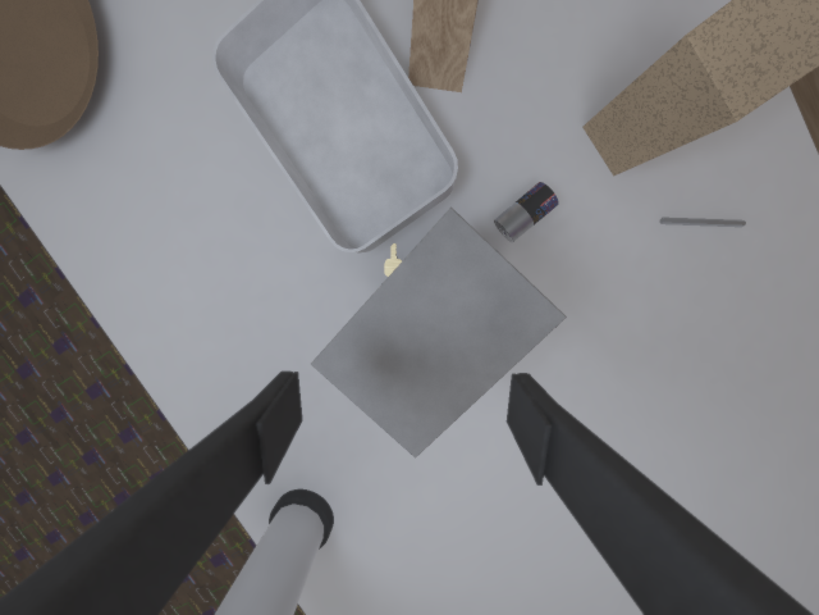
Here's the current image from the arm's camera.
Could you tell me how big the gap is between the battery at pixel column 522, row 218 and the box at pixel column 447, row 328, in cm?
4.2 cm
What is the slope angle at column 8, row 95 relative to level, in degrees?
0°
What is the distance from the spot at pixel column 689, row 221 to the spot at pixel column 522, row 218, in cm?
18.5 cm
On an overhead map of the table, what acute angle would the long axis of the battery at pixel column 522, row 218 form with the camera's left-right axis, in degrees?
40°
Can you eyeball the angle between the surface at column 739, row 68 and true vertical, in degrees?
90°
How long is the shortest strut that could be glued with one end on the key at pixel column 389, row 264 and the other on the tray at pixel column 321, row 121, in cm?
0.8 cm
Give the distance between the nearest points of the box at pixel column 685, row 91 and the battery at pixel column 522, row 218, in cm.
7.0 cm
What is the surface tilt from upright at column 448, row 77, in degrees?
55°
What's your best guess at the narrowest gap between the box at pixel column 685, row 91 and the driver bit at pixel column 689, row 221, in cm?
6.8 cm
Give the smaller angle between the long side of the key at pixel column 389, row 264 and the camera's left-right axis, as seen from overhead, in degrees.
87°
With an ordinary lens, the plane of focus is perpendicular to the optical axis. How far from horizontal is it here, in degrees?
11°
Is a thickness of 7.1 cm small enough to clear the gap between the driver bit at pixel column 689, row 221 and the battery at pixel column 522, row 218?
yep
